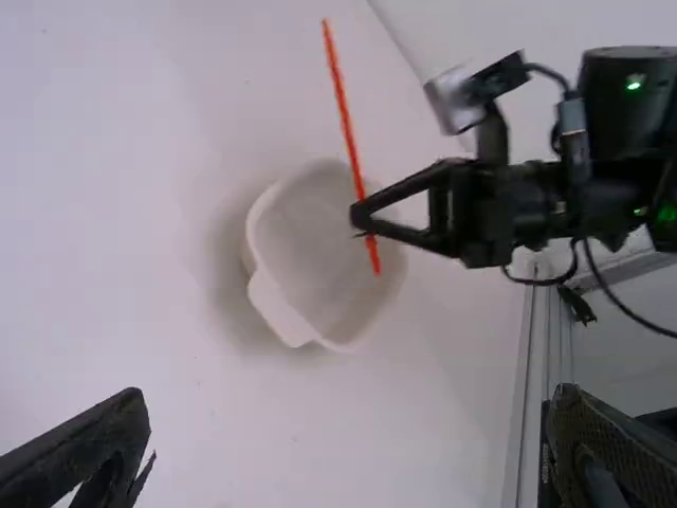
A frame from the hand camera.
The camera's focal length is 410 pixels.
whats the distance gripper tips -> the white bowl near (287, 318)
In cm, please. Distance is 19.5 centimeters.
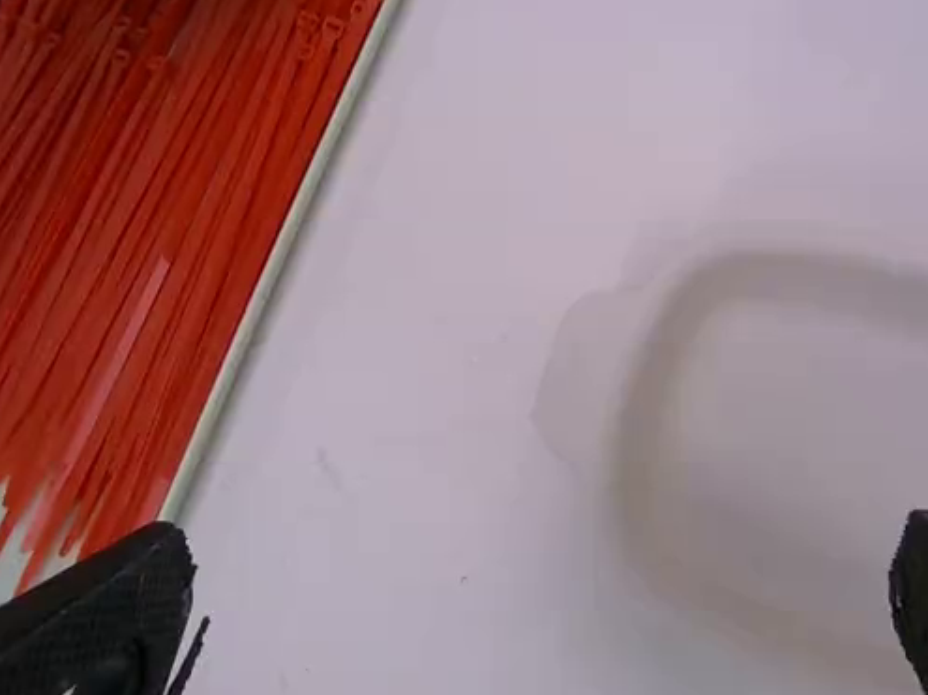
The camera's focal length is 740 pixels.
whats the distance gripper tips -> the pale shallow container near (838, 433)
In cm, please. Distance is 21.4 centimeters.
